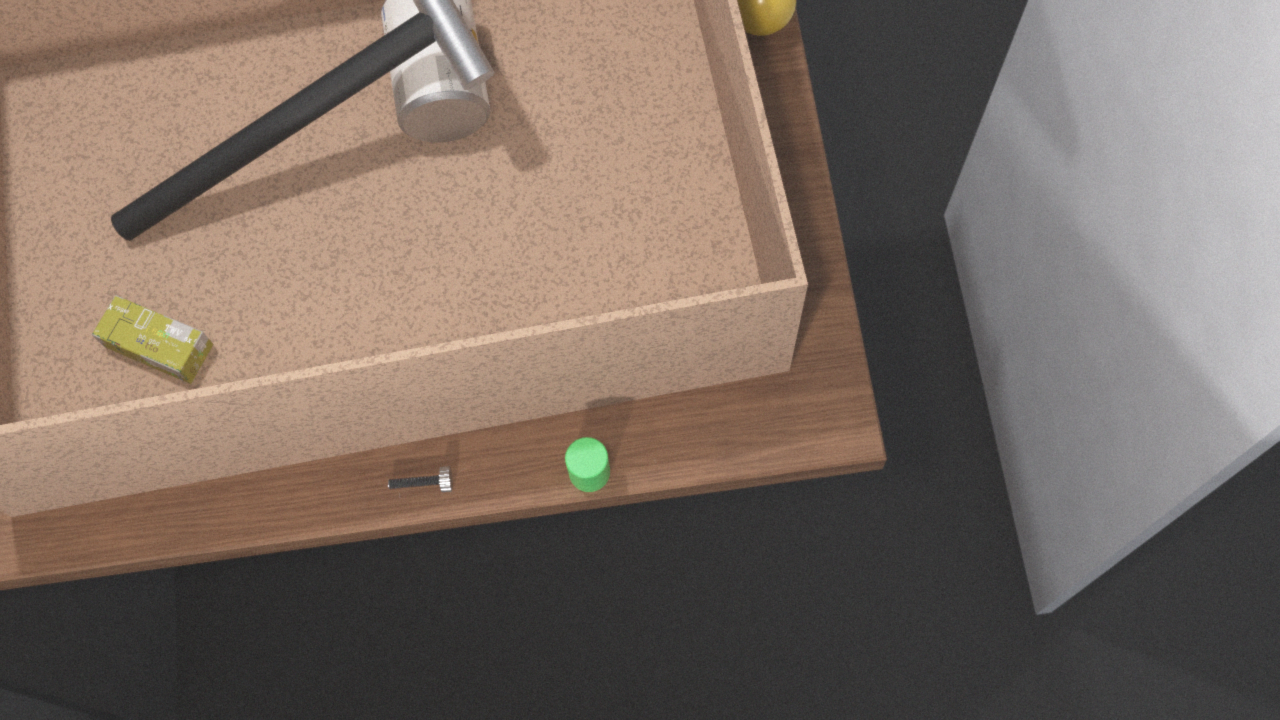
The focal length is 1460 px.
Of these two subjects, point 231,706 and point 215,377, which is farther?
point 231,706

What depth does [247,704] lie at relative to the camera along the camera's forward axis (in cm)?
187.0

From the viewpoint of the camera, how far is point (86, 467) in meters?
1.03

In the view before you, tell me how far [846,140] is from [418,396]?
1.25 metres

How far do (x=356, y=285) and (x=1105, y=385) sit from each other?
2.595 feet

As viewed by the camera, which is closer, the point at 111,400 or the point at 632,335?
the point at 632,335

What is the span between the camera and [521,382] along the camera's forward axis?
1033mm

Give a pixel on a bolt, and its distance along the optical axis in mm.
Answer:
(427, 480), 1085 mm

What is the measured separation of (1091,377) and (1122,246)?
0.19 m

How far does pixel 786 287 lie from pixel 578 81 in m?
0.34

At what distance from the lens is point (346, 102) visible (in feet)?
3.97

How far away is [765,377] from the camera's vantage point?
3.675 feet

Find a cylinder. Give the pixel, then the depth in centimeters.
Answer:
(587, 464), 105.8 centimeters

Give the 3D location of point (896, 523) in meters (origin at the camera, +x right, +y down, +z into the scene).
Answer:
(0.340, 0.217, 1.930)

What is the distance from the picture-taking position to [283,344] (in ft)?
3.73

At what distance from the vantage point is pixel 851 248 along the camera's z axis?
206.8 centimetres

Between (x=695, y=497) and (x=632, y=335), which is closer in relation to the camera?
(x=632, y=335)

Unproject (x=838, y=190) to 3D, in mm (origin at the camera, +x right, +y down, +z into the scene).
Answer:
(287, -245, 2100)

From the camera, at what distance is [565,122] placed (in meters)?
1.20
